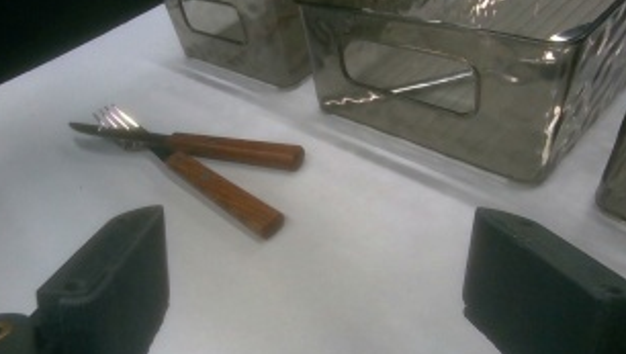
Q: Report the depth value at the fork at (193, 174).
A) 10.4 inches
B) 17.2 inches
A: A
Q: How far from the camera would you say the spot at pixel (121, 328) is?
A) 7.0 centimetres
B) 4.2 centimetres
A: A
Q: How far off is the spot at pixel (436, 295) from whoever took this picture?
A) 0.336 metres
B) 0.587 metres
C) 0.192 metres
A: C
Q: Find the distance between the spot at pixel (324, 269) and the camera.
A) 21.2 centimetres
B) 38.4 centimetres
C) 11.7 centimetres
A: A
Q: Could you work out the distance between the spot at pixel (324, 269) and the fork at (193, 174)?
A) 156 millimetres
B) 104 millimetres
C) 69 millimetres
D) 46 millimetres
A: B
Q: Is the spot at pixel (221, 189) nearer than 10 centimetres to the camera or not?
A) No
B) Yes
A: A
